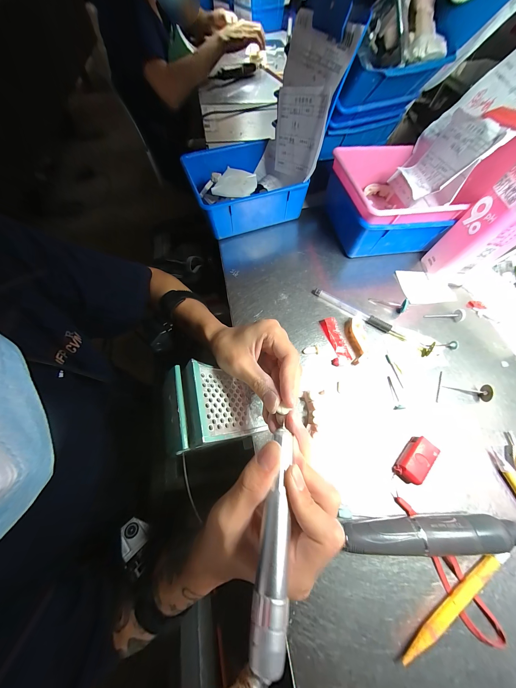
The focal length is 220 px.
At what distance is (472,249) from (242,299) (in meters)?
0.309

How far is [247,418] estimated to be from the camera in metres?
0.234

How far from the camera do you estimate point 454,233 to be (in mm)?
303

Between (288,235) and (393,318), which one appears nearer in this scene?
(393,318)

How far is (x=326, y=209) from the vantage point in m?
0.394

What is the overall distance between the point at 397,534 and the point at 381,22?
1.936ft

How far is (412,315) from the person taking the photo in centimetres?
30.9

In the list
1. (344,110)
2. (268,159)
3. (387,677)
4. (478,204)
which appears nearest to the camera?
(387,677)

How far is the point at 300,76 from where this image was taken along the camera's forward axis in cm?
29.4

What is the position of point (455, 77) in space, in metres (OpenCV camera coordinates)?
(0.372, -0.502, 0.409)

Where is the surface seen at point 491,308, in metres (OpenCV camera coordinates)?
(0.346, -0.053, 0.322)

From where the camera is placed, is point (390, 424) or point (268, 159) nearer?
point (390, 424)

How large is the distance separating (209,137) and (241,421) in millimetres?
655

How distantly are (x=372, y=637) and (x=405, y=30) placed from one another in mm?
635

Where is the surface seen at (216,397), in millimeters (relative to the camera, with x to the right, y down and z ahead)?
(-41, 53, 215)

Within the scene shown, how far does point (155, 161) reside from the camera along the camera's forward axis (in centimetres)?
89.5

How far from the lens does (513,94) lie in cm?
26.1

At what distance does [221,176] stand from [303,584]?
0.483 m

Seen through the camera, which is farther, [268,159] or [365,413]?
[268,159]

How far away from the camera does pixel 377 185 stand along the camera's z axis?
1.235ft

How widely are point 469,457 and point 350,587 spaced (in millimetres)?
180

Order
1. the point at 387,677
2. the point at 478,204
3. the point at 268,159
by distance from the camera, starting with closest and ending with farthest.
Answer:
the point at 387,677, the point at 478,204, the point at 268,159

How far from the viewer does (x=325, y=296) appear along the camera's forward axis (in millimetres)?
310
